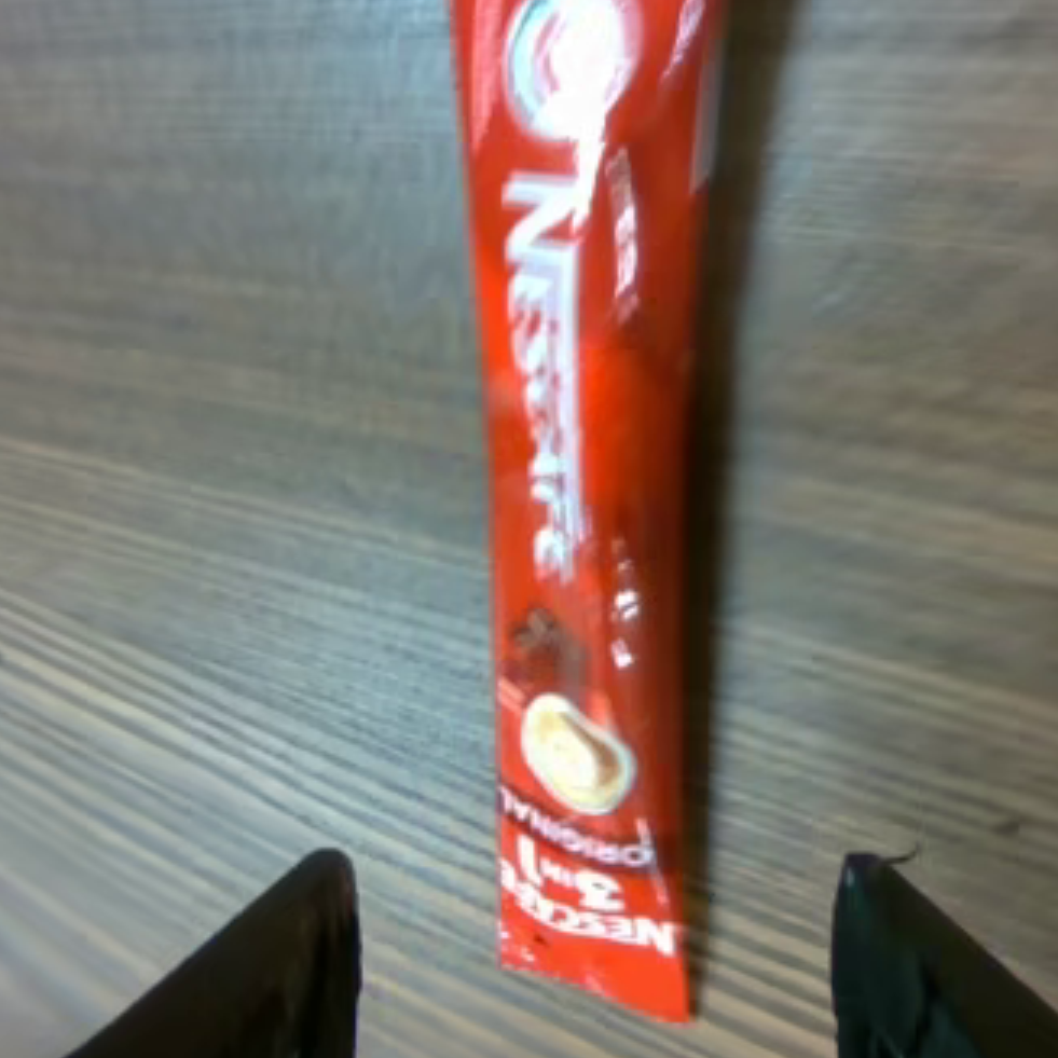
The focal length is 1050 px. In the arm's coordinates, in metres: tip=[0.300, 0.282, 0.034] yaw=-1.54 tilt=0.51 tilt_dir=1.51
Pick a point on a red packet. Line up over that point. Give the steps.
Red packet: at (587, 11)
Going straight down, the gripper lands at: (767, 682)
Offset right in the picture ≈ -0.019 m
Offset up in the picture ≈ 0.076 m
Picture right, in the arm's axes = (cos(yaw), sin(yaw)) = (cos(-1.54), sin(-1.54)) = (0.031, -1.000)
Picture up, in the arm's axes = (-sin(yaw), cos(yaw)) = (1.000, 0.031)
Move = offset right × picture right + offset up × picture up = -0.019 × (0.031, -1.000) + 0.076 × (1.000, 0.031) = (0.075, 0.021) m
Goal = tip + move = (0.300, 0.282) + (0.075, 0.021) = (0.375, 0.303) m
Distance to move = √(0.075² + 0.021²) = 0.078 m
Lined up to begin with (within 0.02 m)? 0.078 ≥ 0.02, so no
